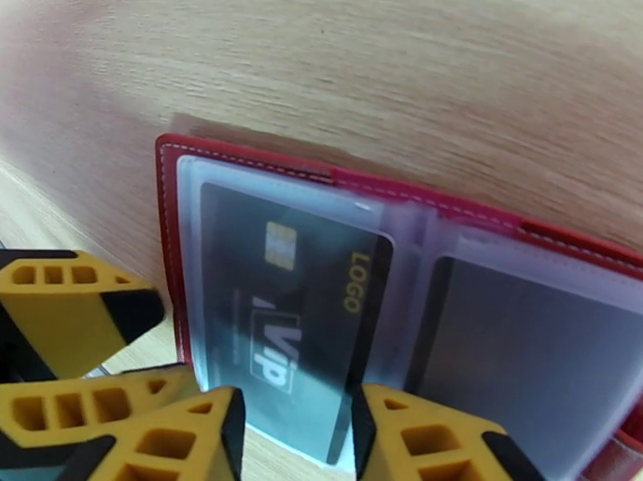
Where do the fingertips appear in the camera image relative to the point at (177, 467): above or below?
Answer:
above
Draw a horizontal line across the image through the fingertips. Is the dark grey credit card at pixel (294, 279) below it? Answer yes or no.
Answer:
no
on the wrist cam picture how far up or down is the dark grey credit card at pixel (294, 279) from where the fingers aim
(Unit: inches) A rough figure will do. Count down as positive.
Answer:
-1
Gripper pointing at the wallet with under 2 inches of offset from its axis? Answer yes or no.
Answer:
yes
